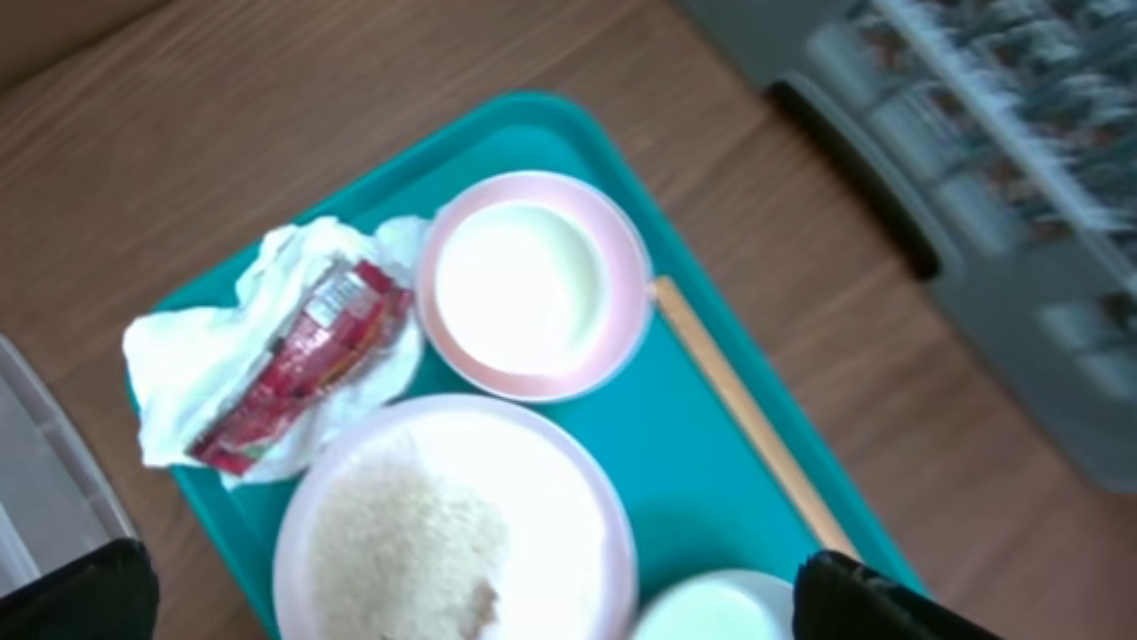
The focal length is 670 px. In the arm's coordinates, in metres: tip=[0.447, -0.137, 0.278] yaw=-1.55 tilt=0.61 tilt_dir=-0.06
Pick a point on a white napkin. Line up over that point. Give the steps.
White napkin: pixel (195, 347)
Where the gripper would land: (448, 479)
Offset right in the picture ≈ -0.135 m
Offset up in the picture ≈ 0.068 m
Picture right, in the arm's axes = (cos(yaw), sin(yaw)) = (cos(-1.55), sin(-1.55)) = (0.021, -1.000)
Picture up, in the arm's axes = (-sin(yaw), cos(yaw)) = (1.000, 0.021)
Move = offset right × picture right + offset up × picture up = -0.135 × (0.021, -1.000) + 0.068 × (1.000, 0.021) = (0.065, 0.136) m
Goal = tip + move = (0.447, -0.137) + (0.065, 0.136) = (0.512, -0.001) m
Distance to move = √(0.065² + 0.136²) = 0.151 m
Lined up before moving (within 0.02 m)? 0.151 ≥ 0.02, so no
